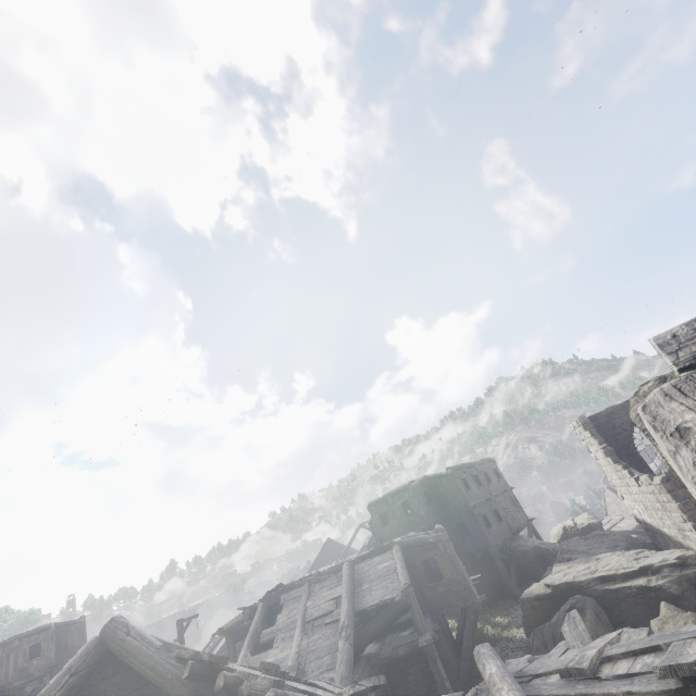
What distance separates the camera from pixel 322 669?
38.5 ft

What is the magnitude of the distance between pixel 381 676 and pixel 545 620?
15644 millimetres

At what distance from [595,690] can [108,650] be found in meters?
7.97

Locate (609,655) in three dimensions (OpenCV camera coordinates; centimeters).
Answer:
(431, 507, 574)

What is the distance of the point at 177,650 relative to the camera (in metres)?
6.28

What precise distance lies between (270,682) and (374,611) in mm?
10130

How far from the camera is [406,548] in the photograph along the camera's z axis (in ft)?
53.6

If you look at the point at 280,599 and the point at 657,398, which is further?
the point at 280,599

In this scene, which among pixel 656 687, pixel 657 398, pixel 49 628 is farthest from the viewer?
pixel 49 628

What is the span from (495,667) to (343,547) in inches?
1954

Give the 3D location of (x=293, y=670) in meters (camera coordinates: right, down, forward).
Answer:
(-1.90, 11.15, 12.03)

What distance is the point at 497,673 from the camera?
555 centimetres

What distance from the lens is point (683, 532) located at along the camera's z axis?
15859 millimetres

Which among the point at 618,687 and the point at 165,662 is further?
the point at 165,662

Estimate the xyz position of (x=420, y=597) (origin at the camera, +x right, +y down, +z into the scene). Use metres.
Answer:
(3.18, 10.96, 15.28)

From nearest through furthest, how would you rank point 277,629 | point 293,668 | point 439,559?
point 293,668
point 277,629
point 439,559

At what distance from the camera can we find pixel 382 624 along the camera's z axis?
13336 mm

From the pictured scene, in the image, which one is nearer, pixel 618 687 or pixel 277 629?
pixel 618 687

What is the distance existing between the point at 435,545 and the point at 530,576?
48.3ft

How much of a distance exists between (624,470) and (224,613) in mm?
92460

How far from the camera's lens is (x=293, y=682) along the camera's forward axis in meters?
5.62

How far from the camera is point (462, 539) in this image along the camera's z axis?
81.1ft

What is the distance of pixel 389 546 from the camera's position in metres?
18.5
